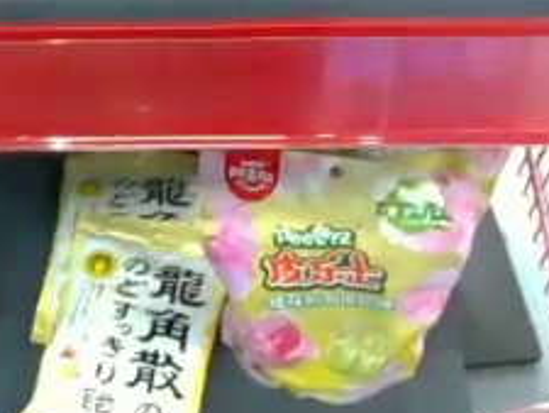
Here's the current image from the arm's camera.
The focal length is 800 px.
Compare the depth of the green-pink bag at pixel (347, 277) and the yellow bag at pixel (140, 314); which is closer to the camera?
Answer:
green-pink bag
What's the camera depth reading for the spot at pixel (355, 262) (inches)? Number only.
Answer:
20.3
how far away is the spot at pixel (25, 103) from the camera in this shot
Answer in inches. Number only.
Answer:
9.7
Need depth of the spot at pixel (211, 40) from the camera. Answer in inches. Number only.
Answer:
9.5
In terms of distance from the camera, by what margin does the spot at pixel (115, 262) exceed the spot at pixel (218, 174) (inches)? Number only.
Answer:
5.2
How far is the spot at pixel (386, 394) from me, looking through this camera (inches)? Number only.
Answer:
24.4
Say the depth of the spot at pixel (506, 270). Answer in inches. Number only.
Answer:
46.7
